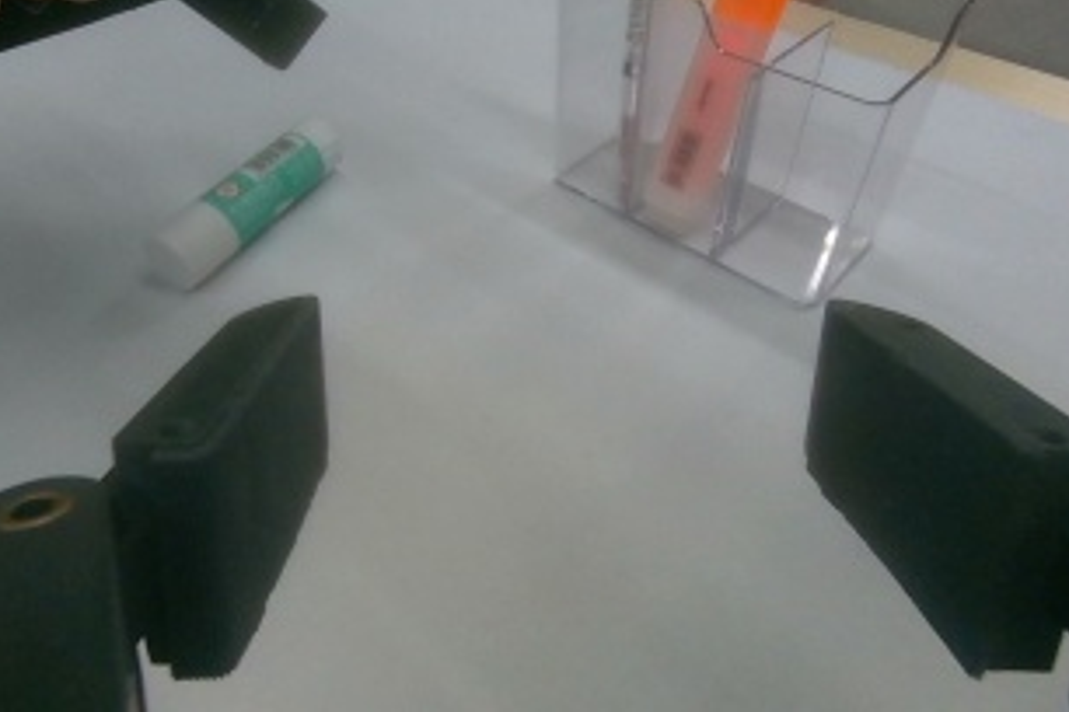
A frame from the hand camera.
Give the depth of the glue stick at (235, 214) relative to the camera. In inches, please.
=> 11.8 inches.
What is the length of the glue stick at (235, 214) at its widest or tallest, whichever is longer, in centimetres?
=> 9.8 centimetres.
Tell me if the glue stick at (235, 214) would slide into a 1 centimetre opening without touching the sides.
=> No.
